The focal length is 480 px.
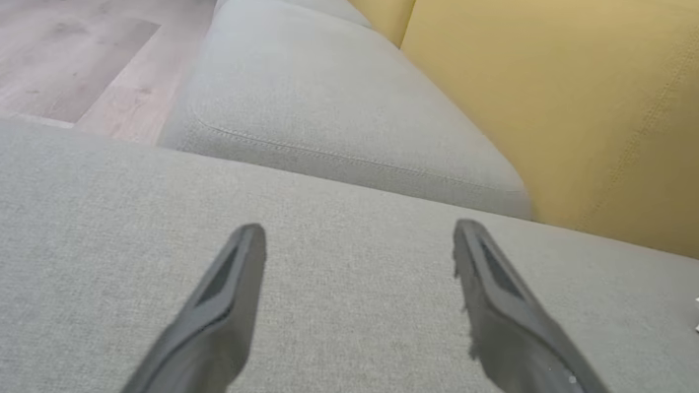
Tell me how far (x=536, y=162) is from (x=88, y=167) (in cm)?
69.4

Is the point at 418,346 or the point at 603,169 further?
the point at 603,169

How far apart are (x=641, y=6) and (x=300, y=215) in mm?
652

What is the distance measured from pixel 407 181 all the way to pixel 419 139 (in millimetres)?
86

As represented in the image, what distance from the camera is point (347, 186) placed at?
0.488 meters

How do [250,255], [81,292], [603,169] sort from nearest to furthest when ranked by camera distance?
[250,255] → [81,292] → [603,169]

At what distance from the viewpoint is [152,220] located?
334mm

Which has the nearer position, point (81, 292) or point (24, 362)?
point (24, 362)

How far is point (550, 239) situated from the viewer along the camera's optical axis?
0.500 m

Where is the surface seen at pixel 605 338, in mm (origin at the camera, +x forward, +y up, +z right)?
(353, -106, 191)

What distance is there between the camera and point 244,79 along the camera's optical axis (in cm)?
73.3

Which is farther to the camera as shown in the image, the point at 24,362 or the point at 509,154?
the point at 509,154

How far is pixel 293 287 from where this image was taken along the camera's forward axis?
309 mm

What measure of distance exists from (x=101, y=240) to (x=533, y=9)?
2.960 ft

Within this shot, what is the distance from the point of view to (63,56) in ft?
5.076

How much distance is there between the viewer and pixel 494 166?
764 mm

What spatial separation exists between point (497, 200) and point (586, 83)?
0.798ft

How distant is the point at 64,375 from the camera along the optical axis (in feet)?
0.713

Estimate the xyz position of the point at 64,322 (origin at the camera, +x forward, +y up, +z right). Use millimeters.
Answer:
(242, -64, -144)

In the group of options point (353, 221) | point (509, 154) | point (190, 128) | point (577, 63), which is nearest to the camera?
point (353, 221)

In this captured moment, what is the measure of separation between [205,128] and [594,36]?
2.010ft

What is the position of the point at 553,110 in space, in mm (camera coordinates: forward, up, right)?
(812, 146, 347)

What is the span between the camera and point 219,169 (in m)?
0.439
